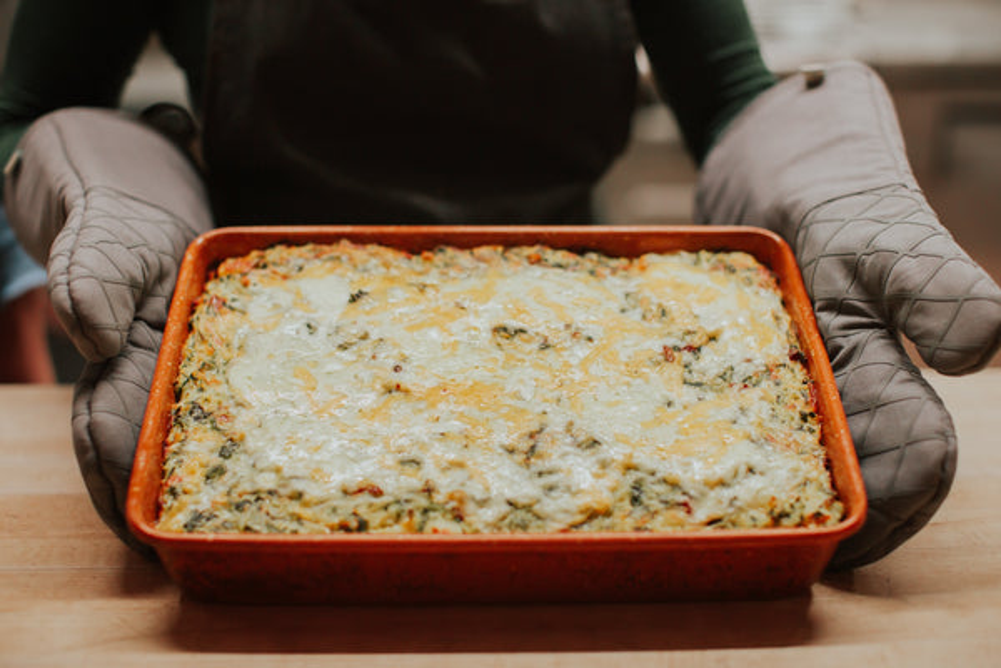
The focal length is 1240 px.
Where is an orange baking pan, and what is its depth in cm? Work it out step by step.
Location: (492, 551)
Edges: (132, 476), (858, 476)
Size in pixels = 858 - 132 = 726 px
Physical size ≈ 34.0 cm
Depth = focal length * physical size / size in pixels = 1240 * 34.0 / 726 = 58.1 cm
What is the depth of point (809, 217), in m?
0.701
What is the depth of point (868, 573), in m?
0.622
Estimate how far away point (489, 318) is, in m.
0.694
